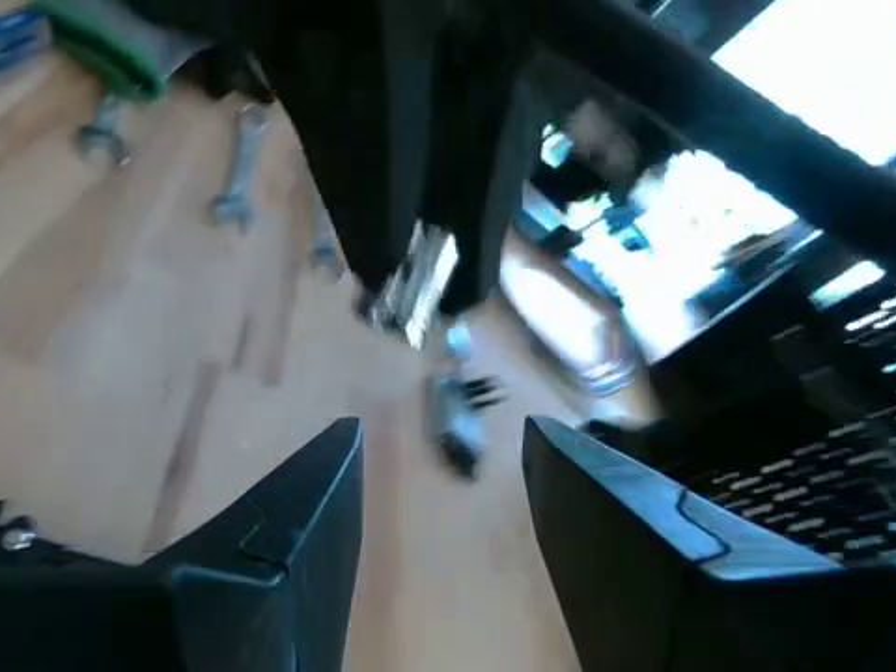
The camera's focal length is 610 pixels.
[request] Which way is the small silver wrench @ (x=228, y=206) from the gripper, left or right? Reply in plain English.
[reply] To grasp the small silver wrench @ (x=228, y=206), the jaws have to slide left.
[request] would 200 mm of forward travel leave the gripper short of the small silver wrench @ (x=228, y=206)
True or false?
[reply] true
